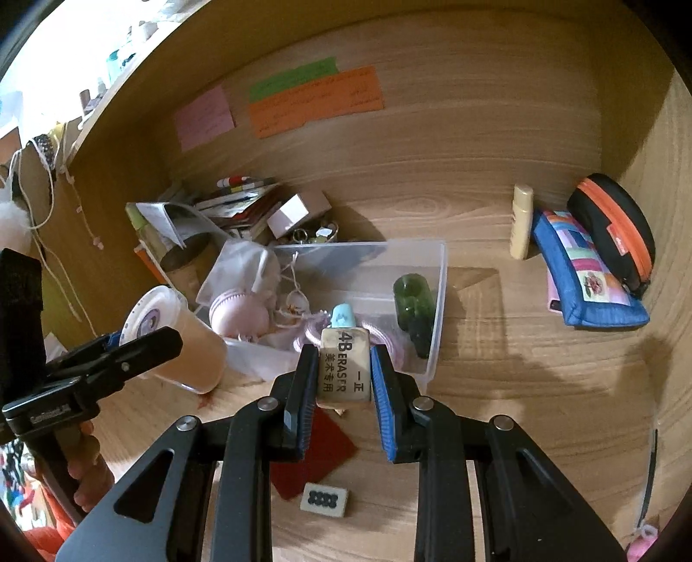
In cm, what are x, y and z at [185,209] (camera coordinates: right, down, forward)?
(-20.9, -10.4, 29.9)

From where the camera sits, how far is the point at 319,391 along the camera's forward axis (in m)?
0.107

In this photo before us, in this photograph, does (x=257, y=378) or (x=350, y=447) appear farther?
(x=257, y=378)

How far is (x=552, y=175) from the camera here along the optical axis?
0.254 m

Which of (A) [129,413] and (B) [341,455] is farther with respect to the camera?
(A) [129,413]

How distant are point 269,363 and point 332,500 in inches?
5.11

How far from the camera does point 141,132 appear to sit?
362mm

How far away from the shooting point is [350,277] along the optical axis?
33.6 centimetres

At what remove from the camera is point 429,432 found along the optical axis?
65mm

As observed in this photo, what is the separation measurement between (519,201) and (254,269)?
330 mm

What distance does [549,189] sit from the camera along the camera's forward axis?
0.268 meters

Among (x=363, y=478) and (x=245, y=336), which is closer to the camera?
(x=363, y=478)

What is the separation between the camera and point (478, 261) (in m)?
0.332

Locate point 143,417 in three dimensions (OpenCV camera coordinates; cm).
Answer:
(-26.9, 17.5, 25.2)

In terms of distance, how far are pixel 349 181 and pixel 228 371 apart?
0.309m

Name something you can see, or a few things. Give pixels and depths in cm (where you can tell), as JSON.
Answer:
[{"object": "yellow tube", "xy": [521, 221], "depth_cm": 27.1}, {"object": "black-orange case", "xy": [614, 225]}, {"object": "pink round case", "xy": [238, 316], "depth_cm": 24.0}, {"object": "blue pouch", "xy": [580, 273]}, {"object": "green bottle", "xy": [415, 303], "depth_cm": 25.4}, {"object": "red card", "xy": [312, 450]}]

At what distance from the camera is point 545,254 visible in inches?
9.63

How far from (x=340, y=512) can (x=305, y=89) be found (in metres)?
0.462
